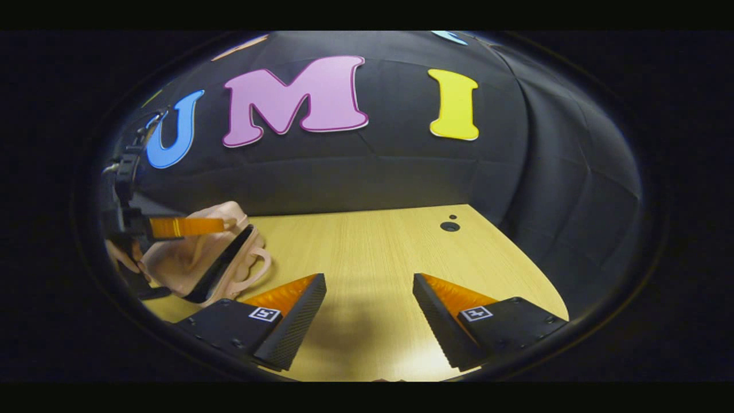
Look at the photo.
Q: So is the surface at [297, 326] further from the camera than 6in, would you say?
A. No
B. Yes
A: A
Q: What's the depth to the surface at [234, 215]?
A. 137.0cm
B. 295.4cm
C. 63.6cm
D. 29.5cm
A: D
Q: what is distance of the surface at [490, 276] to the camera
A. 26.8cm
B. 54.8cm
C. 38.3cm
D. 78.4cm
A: A
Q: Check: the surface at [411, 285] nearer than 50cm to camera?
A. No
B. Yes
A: B
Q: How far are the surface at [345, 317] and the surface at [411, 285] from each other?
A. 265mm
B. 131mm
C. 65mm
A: B
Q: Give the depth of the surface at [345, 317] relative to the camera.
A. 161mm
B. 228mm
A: B
